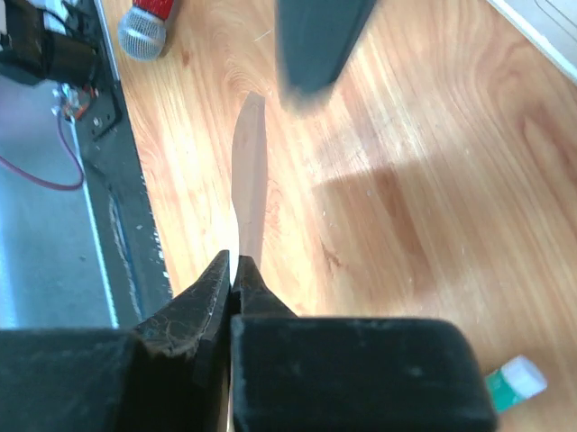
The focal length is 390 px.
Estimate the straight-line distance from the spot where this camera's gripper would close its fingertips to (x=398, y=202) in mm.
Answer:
171

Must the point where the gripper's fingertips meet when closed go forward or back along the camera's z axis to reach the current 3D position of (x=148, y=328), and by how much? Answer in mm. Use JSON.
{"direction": "back", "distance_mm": 70}

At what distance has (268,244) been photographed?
1.147ft

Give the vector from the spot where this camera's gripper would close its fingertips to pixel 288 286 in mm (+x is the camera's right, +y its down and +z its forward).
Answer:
(19, 45, 192)

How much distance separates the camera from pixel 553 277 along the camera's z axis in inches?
9.39

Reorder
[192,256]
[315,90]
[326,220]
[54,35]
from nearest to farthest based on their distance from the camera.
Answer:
[315,90] → [326,220] → [192,256] → [54,35]

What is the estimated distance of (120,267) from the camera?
0.476 meters

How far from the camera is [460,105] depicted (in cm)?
26.2

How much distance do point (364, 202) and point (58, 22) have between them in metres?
0.525

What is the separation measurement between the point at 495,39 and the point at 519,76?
0.094 feet

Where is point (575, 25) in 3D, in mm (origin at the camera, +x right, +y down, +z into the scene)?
(158, -106, 229)

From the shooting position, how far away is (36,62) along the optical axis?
408 millimetres

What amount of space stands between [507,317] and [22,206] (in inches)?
28.55

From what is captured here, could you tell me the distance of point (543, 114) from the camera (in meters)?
0.238

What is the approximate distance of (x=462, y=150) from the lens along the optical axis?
26.2cm

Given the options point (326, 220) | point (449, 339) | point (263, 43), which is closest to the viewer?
point (449, 339)

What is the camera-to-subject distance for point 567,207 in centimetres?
23.4

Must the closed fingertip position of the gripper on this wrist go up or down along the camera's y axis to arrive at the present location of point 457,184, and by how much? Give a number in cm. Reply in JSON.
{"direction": "up", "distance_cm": 3.8}

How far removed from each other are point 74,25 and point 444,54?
0.496 m

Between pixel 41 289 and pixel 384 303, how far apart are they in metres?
0.581

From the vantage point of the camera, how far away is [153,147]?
438 mm

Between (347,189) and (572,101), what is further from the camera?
(347,189)

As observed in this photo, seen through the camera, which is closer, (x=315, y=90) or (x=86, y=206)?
(x=315, y=90)

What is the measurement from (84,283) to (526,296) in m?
0.520

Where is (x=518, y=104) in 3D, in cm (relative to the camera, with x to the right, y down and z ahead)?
(13.8, -6.7, 24.5)

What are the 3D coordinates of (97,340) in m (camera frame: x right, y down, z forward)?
(-0.016, 0.011, 0.032)

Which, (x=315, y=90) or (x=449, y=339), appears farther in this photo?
(x=315, y=90)
